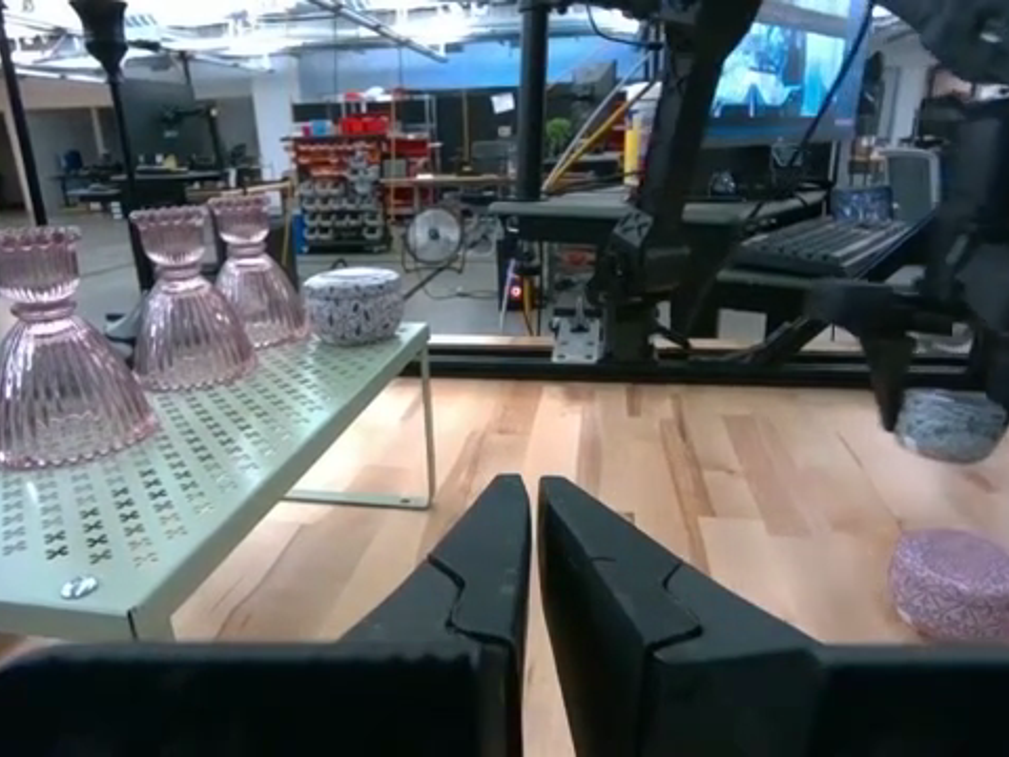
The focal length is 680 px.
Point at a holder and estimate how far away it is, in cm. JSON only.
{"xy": [953, 421], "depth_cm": 47.0}
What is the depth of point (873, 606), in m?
0.40
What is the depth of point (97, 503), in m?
0.25
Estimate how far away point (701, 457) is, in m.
0.58
